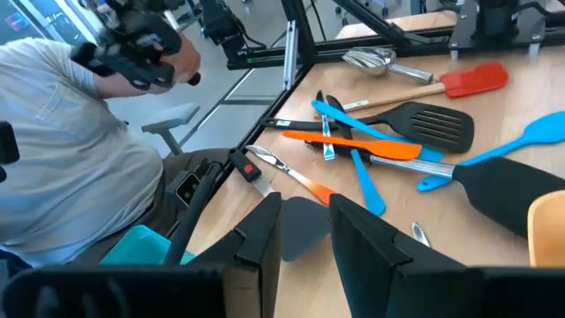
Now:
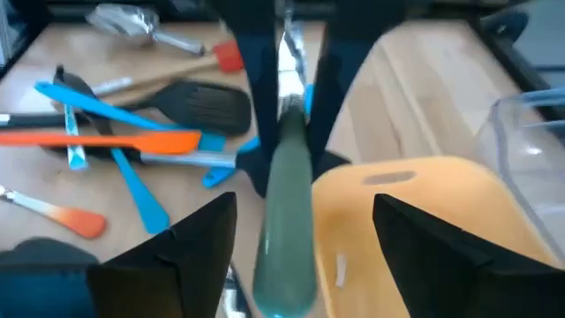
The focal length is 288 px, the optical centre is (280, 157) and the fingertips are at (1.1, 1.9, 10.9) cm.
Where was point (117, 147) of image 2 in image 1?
[355, 149]
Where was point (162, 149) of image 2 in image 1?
[388, 154]
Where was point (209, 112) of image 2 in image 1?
[432, 129]
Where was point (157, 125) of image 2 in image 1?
[386, 136]
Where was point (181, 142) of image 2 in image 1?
[404, 151]
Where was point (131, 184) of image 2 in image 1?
[360, 175]
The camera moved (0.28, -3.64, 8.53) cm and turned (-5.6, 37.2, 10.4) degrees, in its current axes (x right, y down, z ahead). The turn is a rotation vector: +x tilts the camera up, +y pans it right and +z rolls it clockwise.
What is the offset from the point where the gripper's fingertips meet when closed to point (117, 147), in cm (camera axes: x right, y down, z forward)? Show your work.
Match in image 1: (355, 149)
Lens distortion: small
Without the rotation = (355, 149) rotated by (5.6, -37.2, -10.4) degrees = (155, 123)
Disparity in x = 155 - 117 = 38 px
Pixels from centre = 155 - 280 = -125 px
Depth = (focal length × move right - pixels from centre × move ahead) / disparity = (288 × 0.28 - (-125) × 8.53) / 38 = (80.64 - (-1066.25)) / 38 = 1146.89 / 38 = 30.2 cm
Right of the camera ≈ -17.2 cm
Down from the camera ≈ -1.0 cm
Offset = (right, down, depth) - fingertips = (-17.2, -1.0, 30.2) - (1.1, 1.9, 10.9) = (-18.3, -2.9, 19.3) cm
Would the fingertips close on that exact spot? no
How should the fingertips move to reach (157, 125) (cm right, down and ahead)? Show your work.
Match in image 1: (386, 136)
Lens distortion: small
Without the rotation = (386, 136) rotated by (5.6, -37.2, -10.4) degrees = (185, 106)
Disparity in x = 185 - 157 = 28 px
Pixels from centre = 185 - 280 = -95 px
Depth = (focal length × move right - pixels from centre × move ahead) / disparity = (288 × 0.28 - (-95) × 8.53) / 28 = (80.64 - (-810.35)) / 28 = 890.99 / 28 = 31.8 cm
Right of the camera = (x - centre x) × depth / focal length = (157 - 280) × 31.8 / 288 = -13.6 cm
Down from the camera = (y - centre y) × depth / focal length = (125 - 157) × 31.8 / 288 = -3.5 cm
Offset = (right, down, depth) - fingertips = (-13.6, -3.5, 31.8) - (1.1, 1.9, 10.9) = (-14.7, -5.4, 20.9) cm
Would the fingertips close on that exact spot? no
